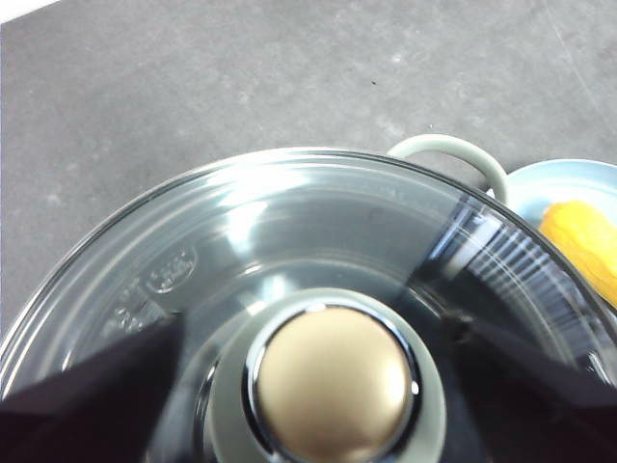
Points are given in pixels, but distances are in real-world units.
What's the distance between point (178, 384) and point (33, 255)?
8 inches

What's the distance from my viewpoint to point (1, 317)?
12 inches

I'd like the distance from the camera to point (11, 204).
14 inches

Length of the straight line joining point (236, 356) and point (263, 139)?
11 inches

